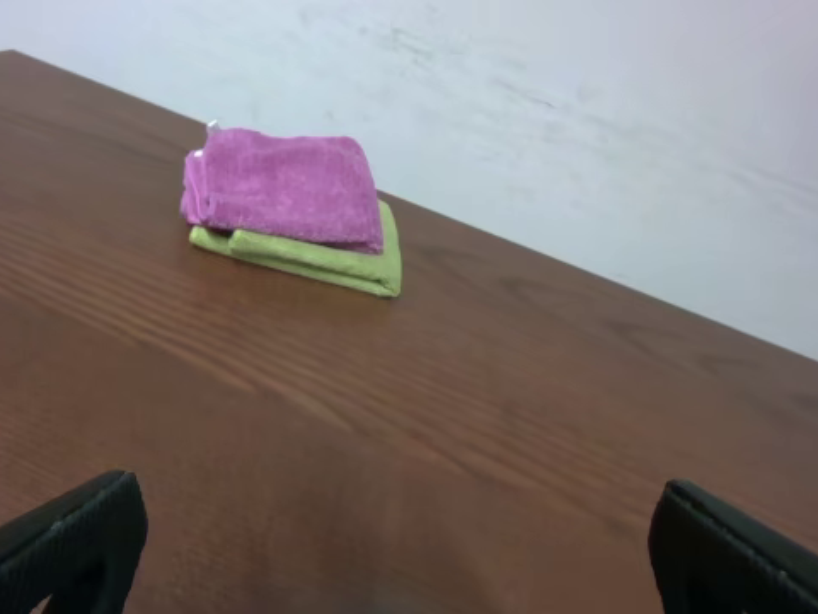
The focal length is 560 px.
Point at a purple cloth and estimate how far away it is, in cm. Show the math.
Pixel: (271, 186)
Endpoints: (186, 168), (375, 197)
Apparent span = √((375 − 186)² + (197 − 168)²) = 191 px
Physical span ≈ 15.5 cm
Depth = focal length × physical span ÷ apparent span = 560 × 15.5 ÷ 191 = 45.4 cm
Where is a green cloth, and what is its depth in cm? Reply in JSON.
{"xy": [362, 272], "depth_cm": 43.8}
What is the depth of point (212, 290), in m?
0.393
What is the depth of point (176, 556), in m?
0.240
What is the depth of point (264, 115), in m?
0.641
